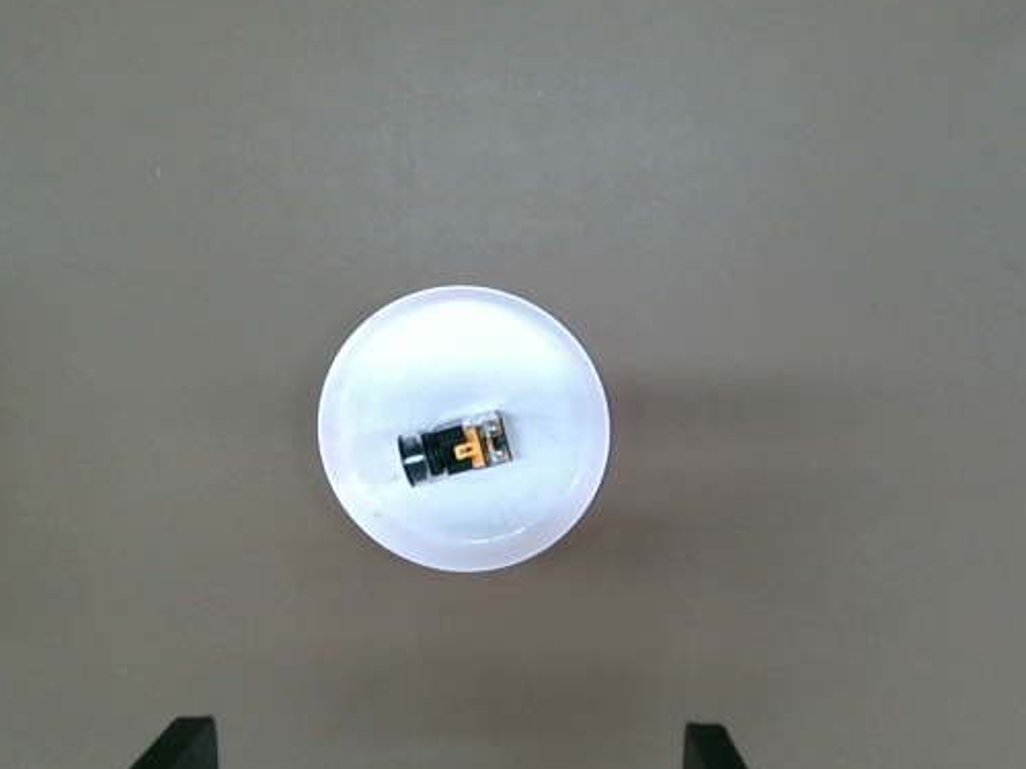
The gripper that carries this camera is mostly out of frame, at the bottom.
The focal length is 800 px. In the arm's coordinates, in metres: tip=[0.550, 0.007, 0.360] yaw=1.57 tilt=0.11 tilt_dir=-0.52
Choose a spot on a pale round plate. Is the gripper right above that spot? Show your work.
Pale round plate: pixel (448, 353)
Spot straight below the gripper: (518, 430)
Offset right in the picture ≈ -0.044 m
Offset up in the picture ≈ 0.050 m
Picture right, in the arm's axes = (cos(yaw), sin(yaw)) = (cos(1.57), sin(1.57)) = (0.001, 1.000)
Picture up, in the arm's axes = (-sin(yaw), cos(yaw)) = (-1.000, 0.001)
Move = offset right * picture right + offset up * picture up = -0.044 * (0.001, 1.000) + 0.050 * (-1.000, 0.001) = (-0.050, -0.044) m
Goal = tip + move = (0.550, 0.007) + (-0.050, -0.044) = (0.500, -0.037) m
Length of the move = sqrt((-0.050)^2 + (-0.044)^2) = 0.067 m
Lined up (within 0.02 m)? 0.067 >= 0.02, so no
